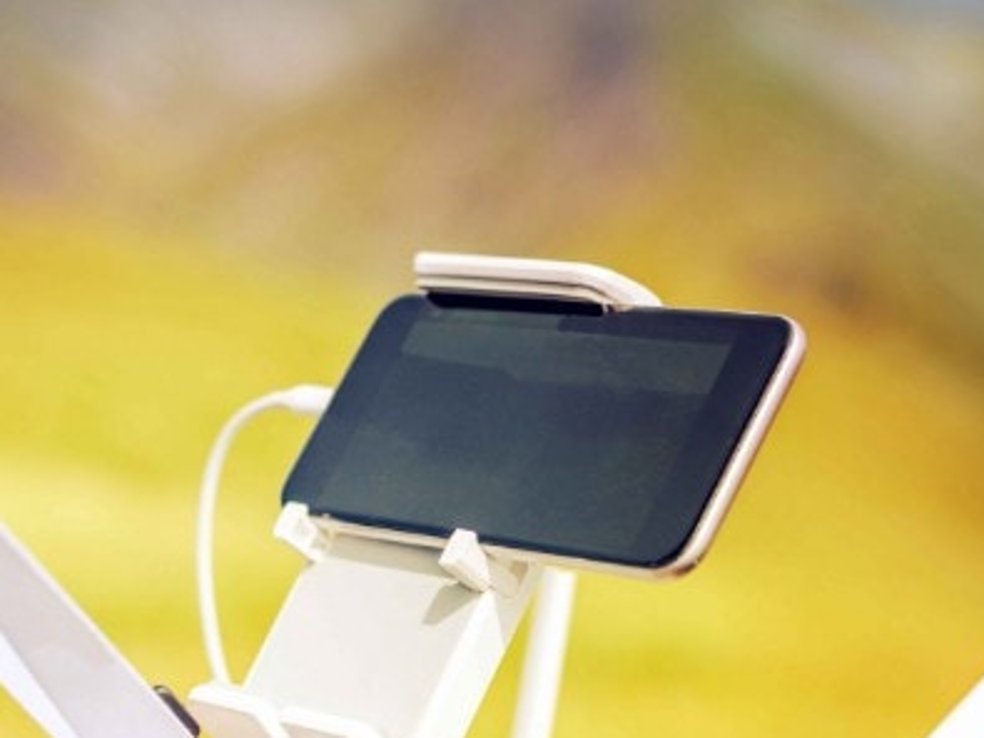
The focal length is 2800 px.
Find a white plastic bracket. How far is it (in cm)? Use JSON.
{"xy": [529, 280], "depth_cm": 80.8}
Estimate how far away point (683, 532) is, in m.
0.73
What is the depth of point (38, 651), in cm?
66.9
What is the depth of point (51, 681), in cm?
67.2
